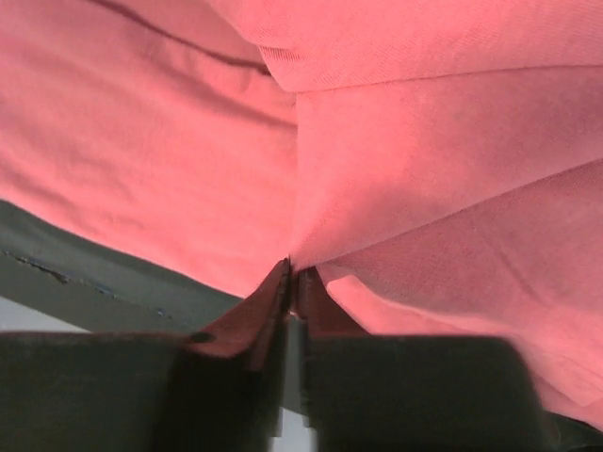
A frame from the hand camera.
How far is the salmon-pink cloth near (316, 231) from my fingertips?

It measures 0.8 in.

